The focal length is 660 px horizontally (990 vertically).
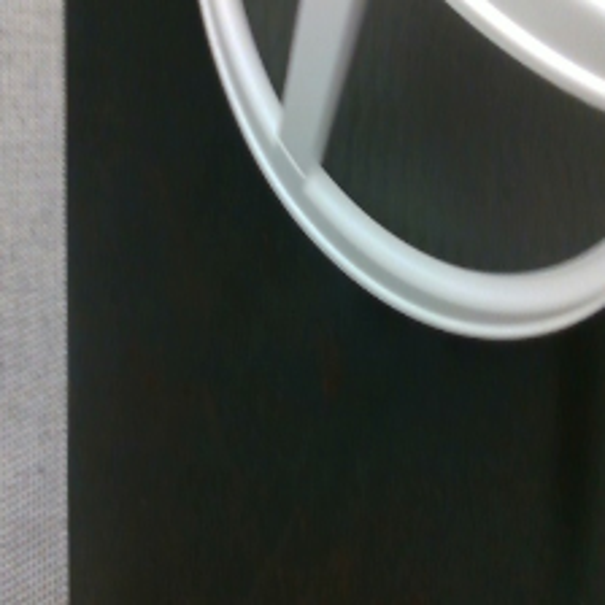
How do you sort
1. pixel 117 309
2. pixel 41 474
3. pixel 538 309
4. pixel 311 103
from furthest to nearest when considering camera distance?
pixel 538 309, pixel 117 309, pixel 41 474, pixel 311 103

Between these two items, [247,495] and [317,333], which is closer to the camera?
[247,495]

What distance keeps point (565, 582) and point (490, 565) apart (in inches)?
1.53

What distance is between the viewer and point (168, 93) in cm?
34.6

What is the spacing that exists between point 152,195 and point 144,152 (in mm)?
16

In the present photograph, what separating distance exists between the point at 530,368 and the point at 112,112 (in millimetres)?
234

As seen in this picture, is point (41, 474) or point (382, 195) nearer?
point (41, 474)

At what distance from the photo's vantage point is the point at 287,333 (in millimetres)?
331

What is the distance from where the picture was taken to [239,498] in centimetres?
31.1

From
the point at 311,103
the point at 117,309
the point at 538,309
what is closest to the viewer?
the point at 311,103

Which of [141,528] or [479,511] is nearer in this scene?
[141,528]

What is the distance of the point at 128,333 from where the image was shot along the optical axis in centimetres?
31.7

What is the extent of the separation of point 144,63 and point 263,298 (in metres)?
0.104

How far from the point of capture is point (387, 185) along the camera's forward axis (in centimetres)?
33.4

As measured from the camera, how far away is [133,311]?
0.319 m

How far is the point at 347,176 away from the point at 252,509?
0.384 ft

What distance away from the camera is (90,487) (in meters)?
0.300

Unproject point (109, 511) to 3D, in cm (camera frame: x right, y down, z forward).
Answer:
(-9.1, 6.2, 29.9)

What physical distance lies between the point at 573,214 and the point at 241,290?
6.92 inches

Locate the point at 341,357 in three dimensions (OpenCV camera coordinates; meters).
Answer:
(0.015, 0.018, 0.334)

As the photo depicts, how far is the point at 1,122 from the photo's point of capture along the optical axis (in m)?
0.327

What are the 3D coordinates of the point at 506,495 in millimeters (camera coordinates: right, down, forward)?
(97, 64, 335)

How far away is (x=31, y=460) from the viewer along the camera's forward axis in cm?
29.8
